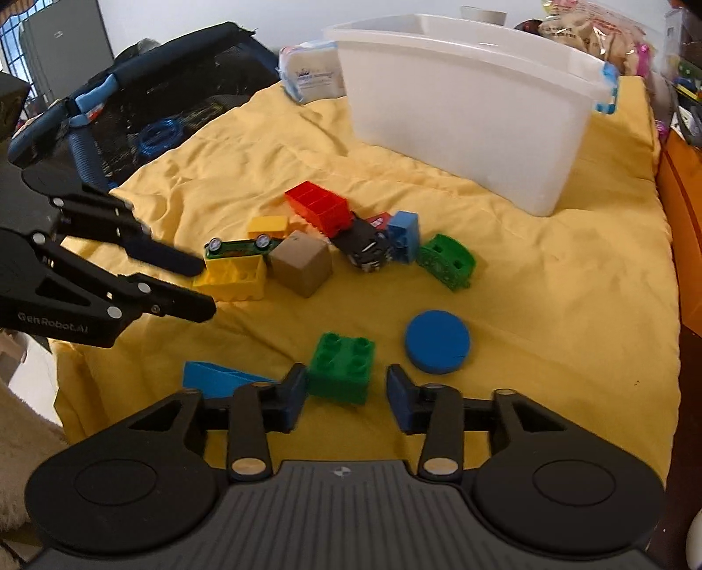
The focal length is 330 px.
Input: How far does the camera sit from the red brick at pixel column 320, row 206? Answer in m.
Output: 0.235 m
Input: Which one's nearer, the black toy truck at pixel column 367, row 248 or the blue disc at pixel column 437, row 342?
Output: The blue disc
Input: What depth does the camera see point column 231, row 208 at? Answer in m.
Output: 0.290 m
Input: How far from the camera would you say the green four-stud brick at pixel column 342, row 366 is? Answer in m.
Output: 0.164 m
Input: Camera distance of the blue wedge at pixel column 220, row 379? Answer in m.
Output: 0.146 m
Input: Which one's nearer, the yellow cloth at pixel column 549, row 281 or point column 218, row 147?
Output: The yellow cloth at pixel column 549, row 281
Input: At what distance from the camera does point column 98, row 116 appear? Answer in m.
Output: 0.371 m
